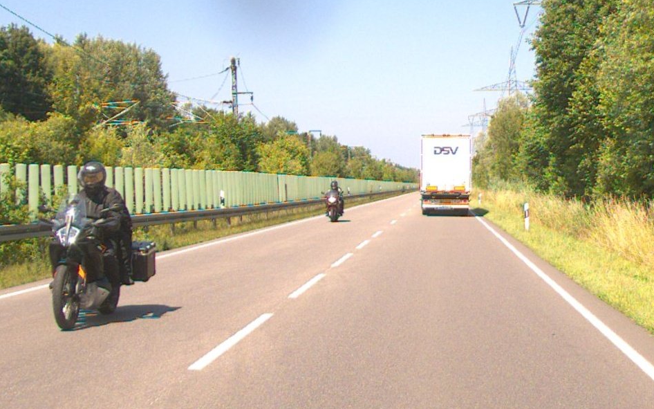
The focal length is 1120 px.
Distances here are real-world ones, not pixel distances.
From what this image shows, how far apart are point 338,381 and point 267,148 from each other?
65.8 meters

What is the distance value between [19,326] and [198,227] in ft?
76.4

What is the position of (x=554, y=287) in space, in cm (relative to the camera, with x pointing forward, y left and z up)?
(1709, -353, -123)

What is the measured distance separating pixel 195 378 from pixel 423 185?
152 feet

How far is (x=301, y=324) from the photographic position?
12.5 metres

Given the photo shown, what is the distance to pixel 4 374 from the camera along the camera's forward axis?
375 inches

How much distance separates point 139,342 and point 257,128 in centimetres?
5038

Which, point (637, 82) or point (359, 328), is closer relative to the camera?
point (359, 328)

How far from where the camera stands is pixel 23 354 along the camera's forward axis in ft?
34.4

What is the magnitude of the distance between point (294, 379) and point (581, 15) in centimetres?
3658

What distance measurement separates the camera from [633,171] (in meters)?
34.5

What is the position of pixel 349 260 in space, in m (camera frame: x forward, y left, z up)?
(23.14, -0.46, -1.10)

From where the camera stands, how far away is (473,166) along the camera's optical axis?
54.8 m

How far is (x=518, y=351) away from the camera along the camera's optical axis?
1050cm

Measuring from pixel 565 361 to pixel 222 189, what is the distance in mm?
29475

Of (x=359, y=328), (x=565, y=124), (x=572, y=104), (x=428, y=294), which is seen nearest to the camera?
(x=359, y=328)

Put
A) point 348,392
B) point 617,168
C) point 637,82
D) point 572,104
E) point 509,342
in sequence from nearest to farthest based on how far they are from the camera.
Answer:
1. point 348,392
2. point 509,342
3. point 637,82
4. point 617,168
5. point 572,104

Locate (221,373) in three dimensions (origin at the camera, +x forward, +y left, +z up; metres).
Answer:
(9.39, 0.85, -1.32)

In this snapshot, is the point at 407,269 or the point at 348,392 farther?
the point at 407,269

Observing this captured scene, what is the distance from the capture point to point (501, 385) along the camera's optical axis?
8.60 m

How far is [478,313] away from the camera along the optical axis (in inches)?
534

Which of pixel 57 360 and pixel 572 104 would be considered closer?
pixel 57 360

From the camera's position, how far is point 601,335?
11484 millimetres
